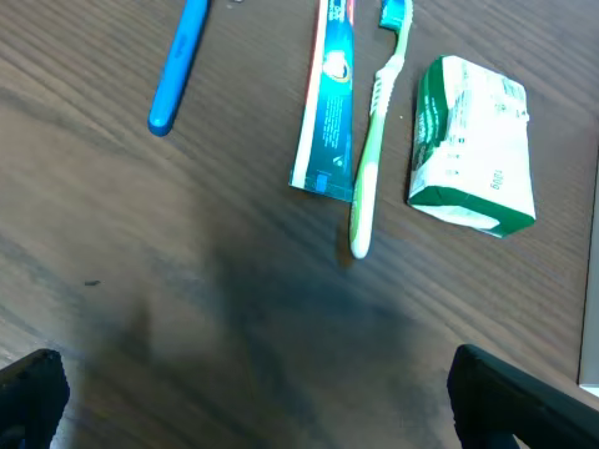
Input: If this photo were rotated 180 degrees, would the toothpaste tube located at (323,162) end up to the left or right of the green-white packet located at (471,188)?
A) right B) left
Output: A
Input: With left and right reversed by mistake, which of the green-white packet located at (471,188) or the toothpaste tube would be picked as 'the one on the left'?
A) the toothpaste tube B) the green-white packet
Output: B
